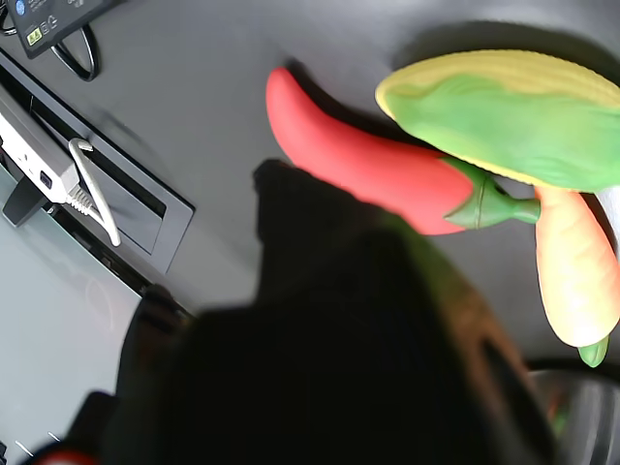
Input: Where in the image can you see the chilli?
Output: [368, 164]
